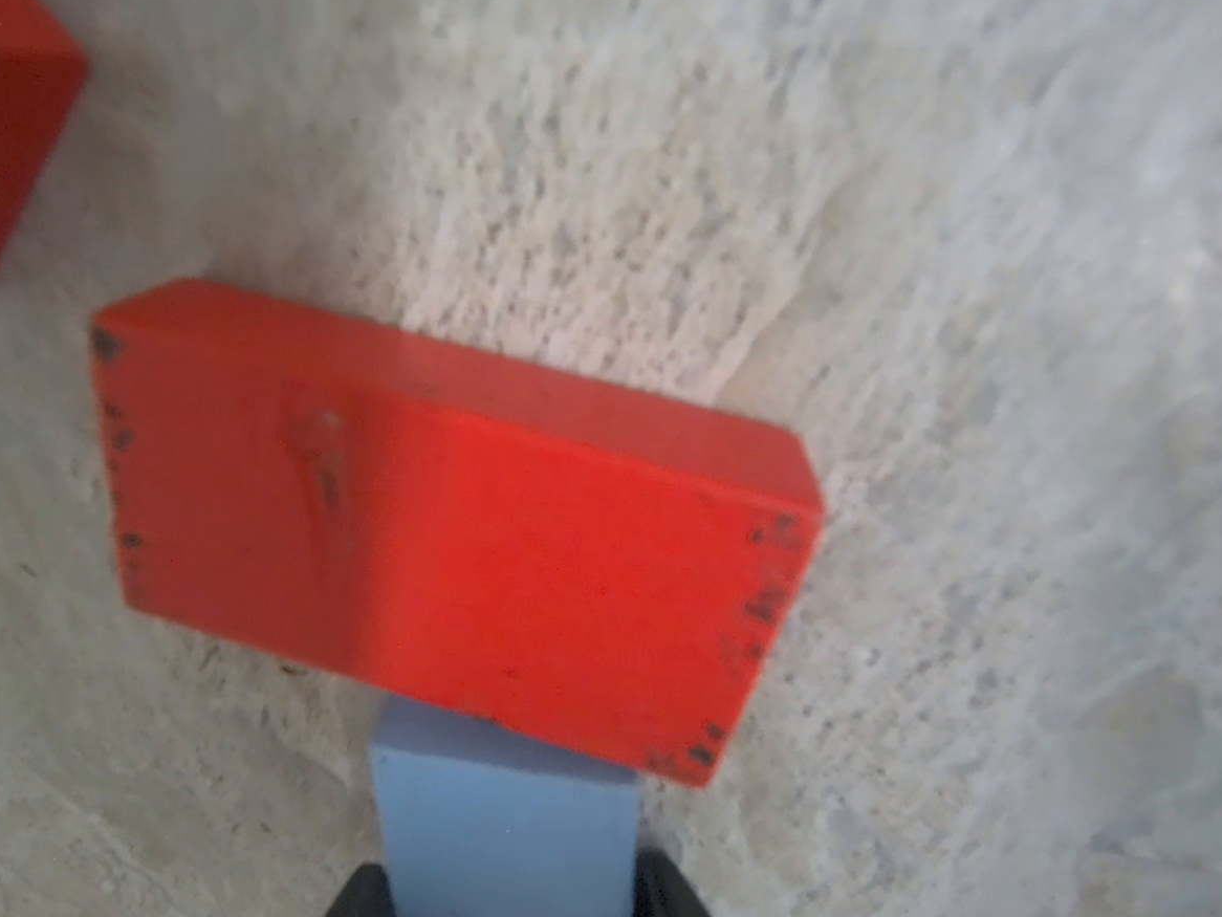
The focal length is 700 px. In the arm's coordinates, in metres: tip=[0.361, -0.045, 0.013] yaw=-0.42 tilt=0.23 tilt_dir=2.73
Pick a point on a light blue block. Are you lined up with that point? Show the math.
Light blue block: at (507, 915)
Where the gripper would land: (520, 883)
Error right in the picture ≈ 0.001 m
Error up in the picture ≈ 0.009 m, ignoring height (the point only appears below the landing spot because of the viewpoint)
Picture right, in the arm's axes = (cos(yaw), sin(yaw)) = (cos(-0.42), sin(-0.42)) = (0.913, -0.408)
Picture up, in the arm's axes = (-sin(yaw), cos(yaw)) = (0.408, 0.913)
Move = error right × picture right + error up × picture up = 0.001 × (0.913, -0.408) + 0.009 × (0.408, 0.913) = (0.005, 0.008) m
New position = tip + move = (0.361, -0.045) + (0.005, 0.008) = (0.366, -0.037) m
Distance to move = √(0.005² + 0.008²) = 0.009 m
Lined up (within 0.02 m)? 0.009 < 0.02, so yes
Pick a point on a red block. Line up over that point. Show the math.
Red block: at (446, 536)
Where the gripper would land: (520, 883)
Error right in the picture ≈ -0.003 m
Error up in the picture ≈ 0.059 m
Picture right, in the arm's axes = (cos(yaw), sin(yaw)) = (cos(-0.42), sin(-0.42)) = (0.913, -0.408)
Picture up, in the arm's axes = (-sin(yaw), cos(yaw)) = (0.408, 0.913)
Move = error right × picture right + error up × picture up = -0.003 × (0.913, -0.408) + 0.059 × (0.408, 0.913) = (0.021, 0.055) m
New position = tip + move = (0.361, -0.045) + (0.021, 0.055) = (0.382, 0.010) m
Distance to move = √(0.021² + 0.055²) = 0.059 m
Lined up before the move (within 0.02 m)? 0.059 ≥ 0.02, so no
